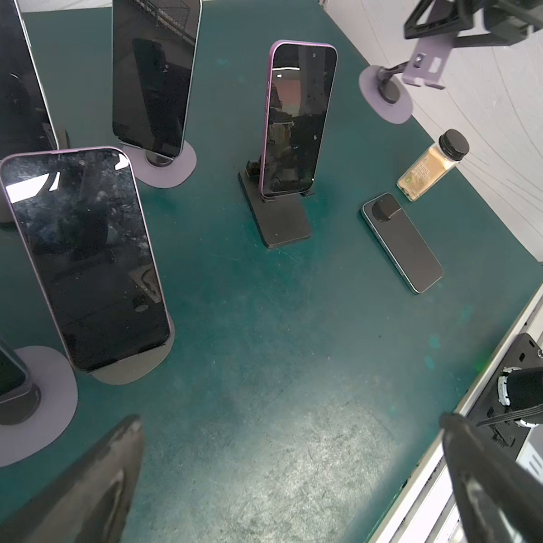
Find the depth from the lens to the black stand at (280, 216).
Along the camera's viewing axis, the black stand at (280, 216) is 41 centimetres out.
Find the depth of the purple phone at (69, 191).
Along the camera's viewing axis, the purple phone at (69, 191) is 20 centimetres out.
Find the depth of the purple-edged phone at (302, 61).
Along the camera's viewing axis, the purple-edged phone at (302, 61) is 28 centimetres out.
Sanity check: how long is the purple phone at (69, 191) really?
Based on the photo, the length of the purple phone at (69, 191) is estimated at 14 centimetres.
